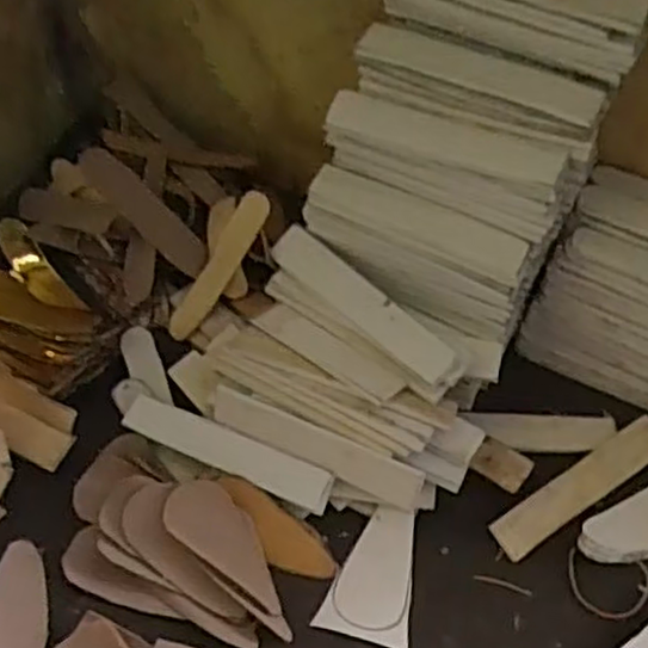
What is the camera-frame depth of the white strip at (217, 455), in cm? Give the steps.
Edges: (129, 406), (329, 496)
True span parallel to the image plane ≈ 10.5 cm
Apparent span = √((329 - 129)² + (496 - 406)²) = 219 px
Focal length ≈ 830 px
Depth = focal length × true span / apparent span = 830 × 10.5 / 219 = 39.8 cm
